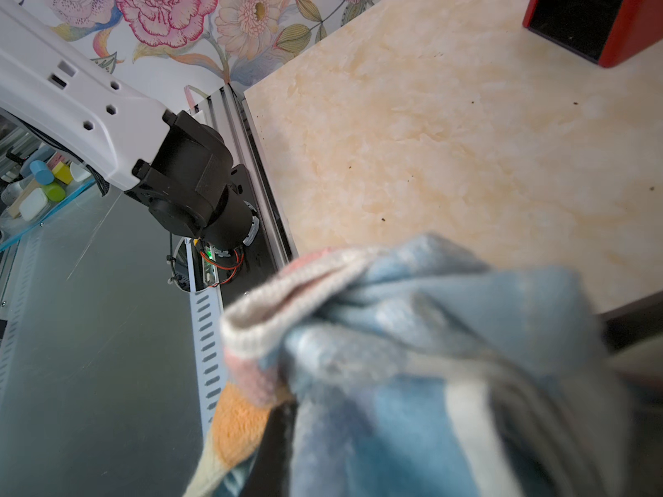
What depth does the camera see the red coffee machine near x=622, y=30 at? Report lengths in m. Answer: 0.270
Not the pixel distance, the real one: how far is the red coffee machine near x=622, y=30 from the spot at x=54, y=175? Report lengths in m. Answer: 0.864
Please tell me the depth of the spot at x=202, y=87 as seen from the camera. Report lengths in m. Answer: 0.497
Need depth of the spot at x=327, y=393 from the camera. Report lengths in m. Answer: 0.080
